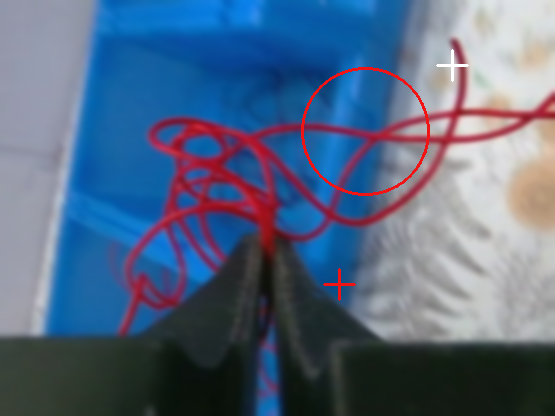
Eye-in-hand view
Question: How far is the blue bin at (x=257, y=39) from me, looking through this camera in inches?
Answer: 12.4 in.

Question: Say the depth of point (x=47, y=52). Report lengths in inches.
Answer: 25.6 in.

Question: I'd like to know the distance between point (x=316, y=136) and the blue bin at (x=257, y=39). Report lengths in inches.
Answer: 3.9 in.

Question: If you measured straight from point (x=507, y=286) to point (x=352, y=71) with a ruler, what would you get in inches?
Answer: 6.1 in.

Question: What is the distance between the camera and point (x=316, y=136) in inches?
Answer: 15.2 in.

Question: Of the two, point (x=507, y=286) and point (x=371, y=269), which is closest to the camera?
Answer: Point (x=507, y=286).

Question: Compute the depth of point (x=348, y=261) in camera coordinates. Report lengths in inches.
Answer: 13.4 in.

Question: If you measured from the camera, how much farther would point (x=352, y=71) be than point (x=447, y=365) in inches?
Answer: 10.8 in.

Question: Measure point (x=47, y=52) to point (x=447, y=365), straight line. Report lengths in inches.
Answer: 28.3 in.

